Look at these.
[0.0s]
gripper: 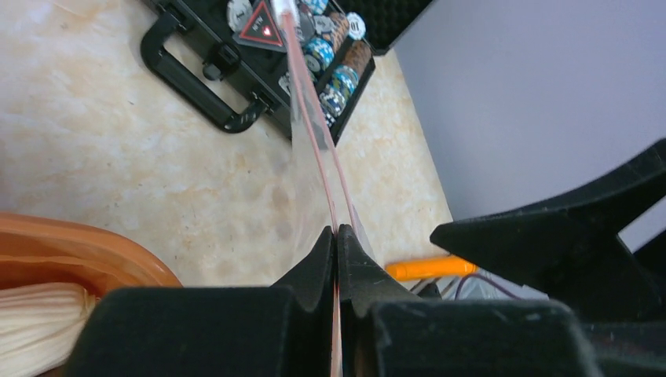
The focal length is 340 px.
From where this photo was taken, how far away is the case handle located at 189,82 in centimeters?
36.1 cm from the camera.

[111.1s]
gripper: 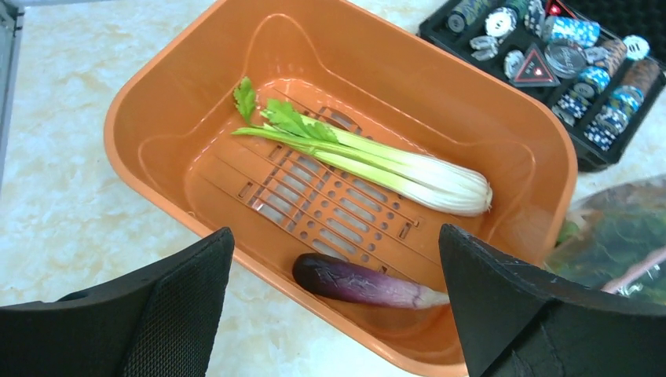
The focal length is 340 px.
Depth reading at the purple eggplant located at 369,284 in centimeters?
Depth: 35.8 cm.

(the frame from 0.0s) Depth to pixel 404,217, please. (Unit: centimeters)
Somewhere near 60.3 cm.

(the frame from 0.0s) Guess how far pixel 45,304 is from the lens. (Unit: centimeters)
I'd say 21.5 cm.

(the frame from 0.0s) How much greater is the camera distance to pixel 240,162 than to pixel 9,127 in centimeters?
Roughly 13.4 cm farther from the camera.

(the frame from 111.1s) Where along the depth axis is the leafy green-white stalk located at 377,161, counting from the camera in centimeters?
41.3 cm, roughly.

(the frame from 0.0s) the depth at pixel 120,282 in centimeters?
Its depth is about 22.5 cm.

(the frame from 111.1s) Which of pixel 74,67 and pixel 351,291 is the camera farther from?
It's pixel 74,67.

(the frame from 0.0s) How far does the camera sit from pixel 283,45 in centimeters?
Pixel 283,45 sits about 42.1 cm away.

